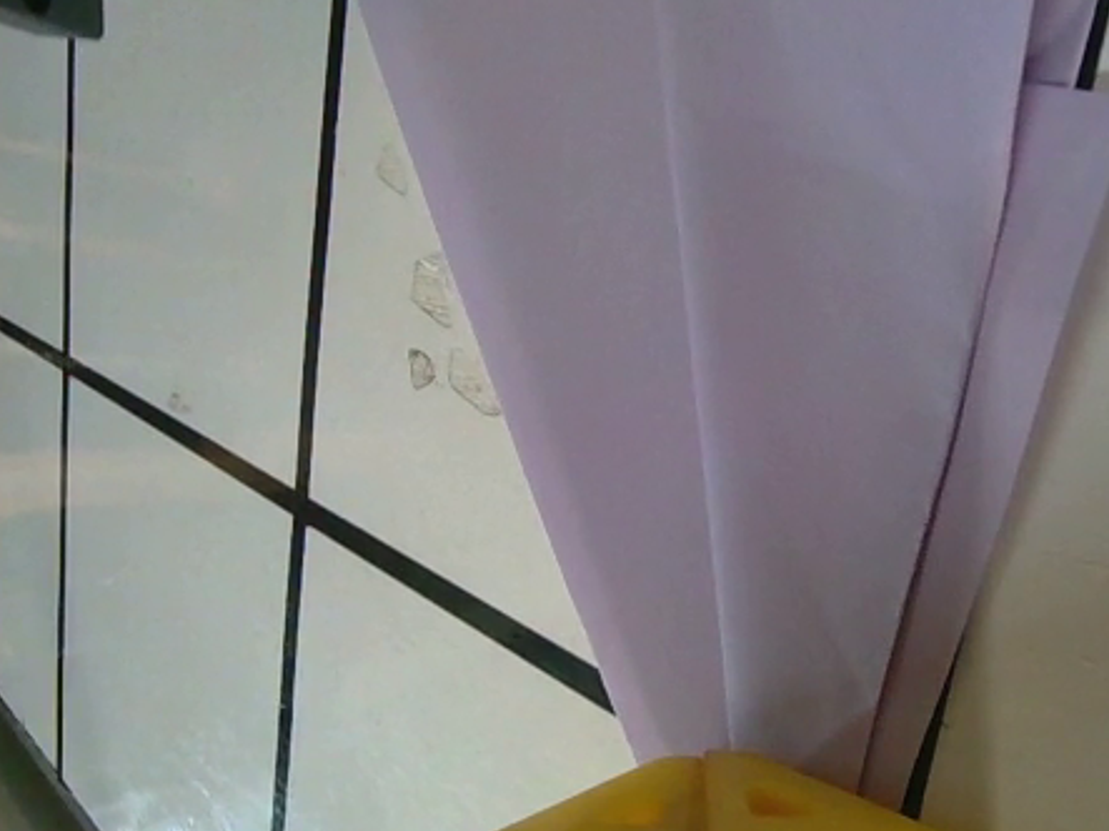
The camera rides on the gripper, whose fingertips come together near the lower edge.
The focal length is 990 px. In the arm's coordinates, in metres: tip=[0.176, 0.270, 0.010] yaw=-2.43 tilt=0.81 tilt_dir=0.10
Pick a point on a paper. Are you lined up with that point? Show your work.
Paper: at (702, 76)
Where the gripper would land if lowered vertically: (731, 800)
Gap right in the image ≈ 0.003 m
Gap up in the image ≈ 0.068 m
Image right, in the arm's axes = (cos(yaw), sin(yaw)) = (cos(-2.43), sin(-2.43)) = (-0.757, -0.653)
Image up, in the arm's axes = (-sin(yaw), cos(yaw)) = (0.653, -0.757)
Move = gap right * image right + gap up * image up = 0.003 * (-0.757, -0.653) + 0.068 * (0.653, -0.757) = (0.042, -0.053) m
Target = tip + move = (0.176, 0.270) + (0.042, -0.053) = (0.218, 0.217) m
Distance to move = sqrt(0.042^2 + (-0.053)^2) = 0.068 m
Lined up (within 0.02 m)? 0.068 >= 0.02, so no
